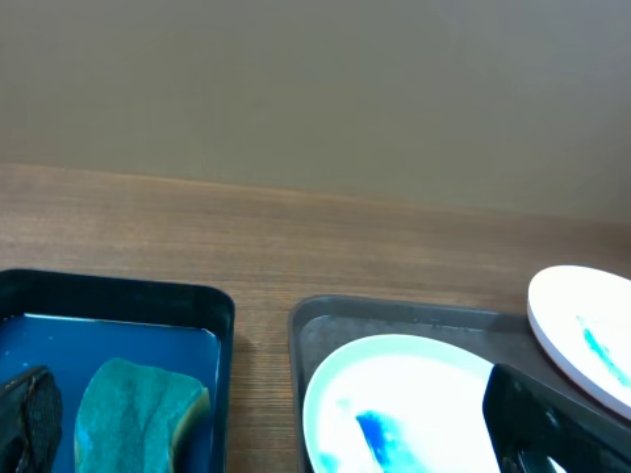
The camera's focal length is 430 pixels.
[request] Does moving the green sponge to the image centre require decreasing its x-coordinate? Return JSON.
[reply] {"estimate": "no"}
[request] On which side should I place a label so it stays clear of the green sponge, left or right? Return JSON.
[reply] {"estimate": "right"}
